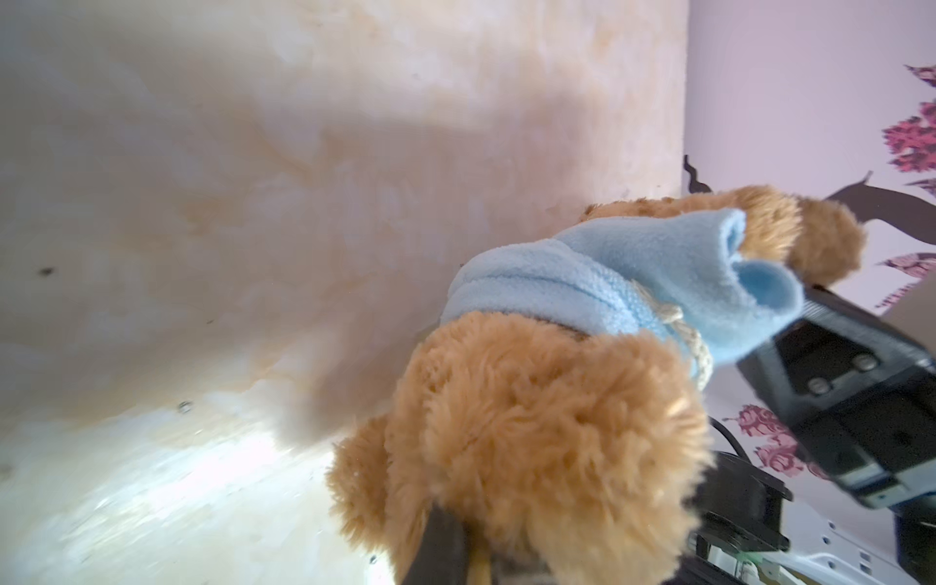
In this image, is the teddy bear at (x=492, y=449) less than 4 cm from the tips of the fingers? Reply YES or NO. YES
